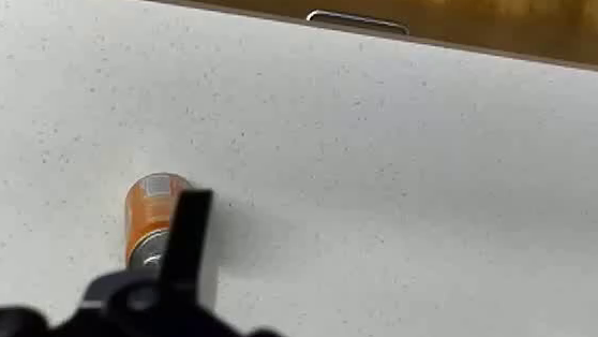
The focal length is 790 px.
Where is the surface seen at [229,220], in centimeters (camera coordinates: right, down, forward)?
(-5.7, 4.3, 64.8)

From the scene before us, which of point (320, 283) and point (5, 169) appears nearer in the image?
point (5, 169)

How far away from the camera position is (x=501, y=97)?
66.5cm

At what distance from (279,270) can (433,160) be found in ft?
0.530

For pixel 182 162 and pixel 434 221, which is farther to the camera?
pixel 434 221

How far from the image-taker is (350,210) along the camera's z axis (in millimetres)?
671

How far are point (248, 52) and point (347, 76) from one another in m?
0.084

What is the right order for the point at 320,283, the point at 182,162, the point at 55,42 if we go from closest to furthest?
the point at 55,42, the point at 182,162, the point at 320,283

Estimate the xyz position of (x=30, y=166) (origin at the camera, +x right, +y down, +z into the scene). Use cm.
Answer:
(-20.6, -0.1, 59.6)

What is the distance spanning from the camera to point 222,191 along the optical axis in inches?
25.14

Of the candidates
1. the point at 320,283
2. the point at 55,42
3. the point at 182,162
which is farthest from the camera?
the point at 320,283

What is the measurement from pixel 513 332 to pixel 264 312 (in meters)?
0.244

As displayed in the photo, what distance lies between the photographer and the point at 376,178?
2.183 feet

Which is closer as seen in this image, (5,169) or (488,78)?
(5,169)

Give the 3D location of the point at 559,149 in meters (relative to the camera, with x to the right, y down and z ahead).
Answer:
(0.228, -0.017, 0.697)

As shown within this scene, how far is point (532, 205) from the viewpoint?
709 millimetres

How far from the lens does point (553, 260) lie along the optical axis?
0.735 m

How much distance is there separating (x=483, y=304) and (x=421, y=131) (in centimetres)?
18.5

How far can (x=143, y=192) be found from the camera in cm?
60.1

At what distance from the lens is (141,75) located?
592 millimetres

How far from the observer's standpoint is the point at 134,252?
1.738 feet

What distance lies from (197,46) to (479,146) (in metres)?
0.257

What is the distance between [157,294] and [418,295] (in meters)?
0.618
